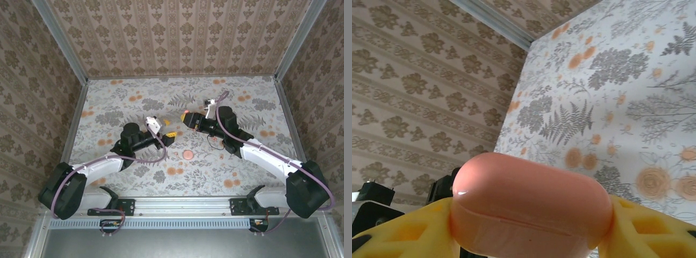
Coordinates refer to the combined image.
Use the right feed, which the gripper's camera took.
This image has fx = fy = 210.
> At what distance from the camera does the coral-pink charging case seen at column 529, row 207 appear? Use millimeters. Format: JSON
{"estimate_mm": 66}
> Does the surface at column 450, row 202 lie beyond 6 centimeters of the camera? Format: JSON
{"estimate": true}
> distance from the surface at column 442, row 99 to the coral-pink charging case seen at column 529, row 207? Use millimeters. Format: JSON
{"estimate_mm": 681}
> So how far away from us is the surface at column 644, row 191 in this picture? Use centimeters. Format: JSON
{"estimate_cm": 26.7}
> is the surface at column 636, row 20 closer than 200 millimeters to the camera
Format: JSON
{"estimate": false}
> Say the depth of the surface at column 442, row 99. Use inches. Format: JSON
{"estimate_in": 26.7}
